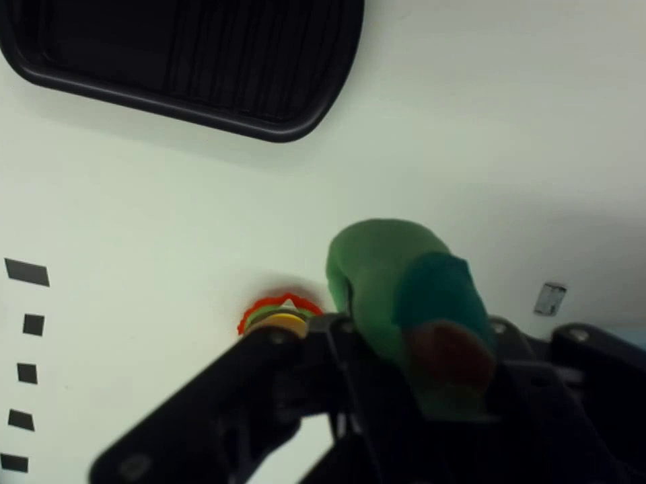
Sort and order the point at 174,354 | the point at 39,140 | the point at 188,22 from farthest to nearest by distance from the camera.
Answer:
the point at 174,354 > the point at 39,140 > the point at 188,22

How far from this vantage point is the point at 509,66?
365 mm

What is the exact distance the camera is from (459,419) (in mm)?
100

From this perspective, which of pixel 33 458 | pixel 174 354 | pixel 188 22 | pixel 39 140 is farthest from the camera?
pixel 33 458

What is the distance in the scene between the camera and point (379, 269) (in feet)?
0.476

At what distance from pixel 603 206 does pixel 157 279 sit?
14.05 inches

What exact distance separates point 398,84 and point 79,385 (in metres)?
0.375

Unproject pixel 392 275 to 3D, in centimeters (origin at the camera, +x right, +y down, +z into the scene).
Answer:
(1.9, 0.9, 14.0)

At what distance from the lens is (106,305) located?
414mm

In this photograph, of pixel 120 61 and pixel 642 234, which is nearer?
pixel 120 61

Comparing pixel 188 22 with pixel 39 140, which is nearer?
pixel 188 22

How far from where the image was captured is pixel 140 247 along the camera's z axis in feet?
1.314

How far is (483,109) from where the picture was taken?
14.64 inches

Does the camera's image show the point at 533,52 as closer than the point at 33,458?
Yes

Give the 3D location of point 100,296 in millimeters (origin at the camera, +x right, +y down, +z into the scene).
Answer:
(-190, 47, 412)

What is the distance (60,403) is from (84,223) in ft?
0.571

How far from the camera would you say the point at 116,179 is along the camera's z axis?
0.388 meters

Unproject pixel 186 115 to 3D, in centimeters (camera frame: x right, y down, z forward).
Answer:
(-10.0, -9.3, 35.7)

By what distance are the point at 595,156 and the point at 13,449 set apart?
564mm

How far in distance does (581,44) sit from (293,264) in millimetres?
264

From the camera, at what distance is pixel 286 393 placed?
11.9cm

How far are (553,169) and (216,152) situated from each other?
0.842ft

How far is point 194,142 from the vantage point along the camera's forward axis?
1.245 ft
